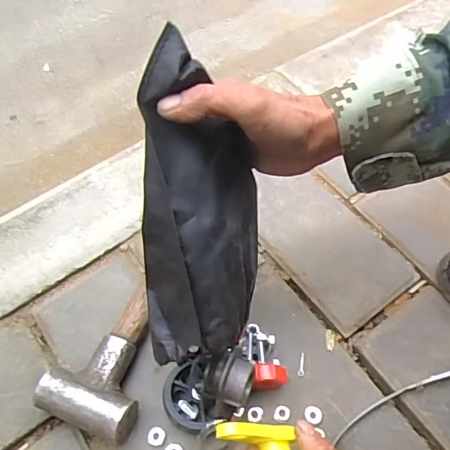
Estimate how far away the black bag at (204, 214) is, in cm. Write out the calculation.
Opposite edges: (170, 23), (181, 362)
Physical size ≈ 25.2 cm
Size in pixels = sqrt((181 - 170)^2 + (362 - 23)^2) = 339 px
Focal length ≈ 440 px
Distance = focal length * physical size / size in pixels = 440 * 25.2 / 339 = 32.7 cm
